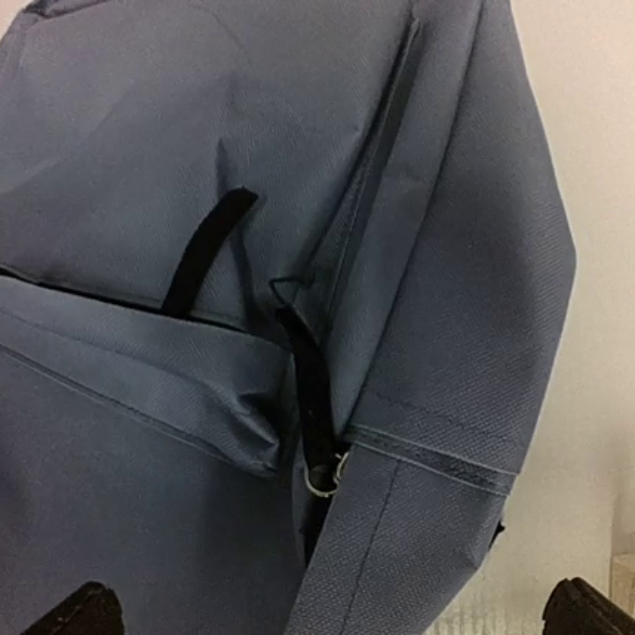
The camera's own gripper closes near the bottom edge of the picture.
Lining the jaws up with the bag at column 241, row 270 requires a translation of 4.0 centimeters to the left and 3.1 centimeters up.
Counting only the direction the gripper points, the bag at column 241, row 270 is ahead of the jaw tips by 12.9 centimeters.
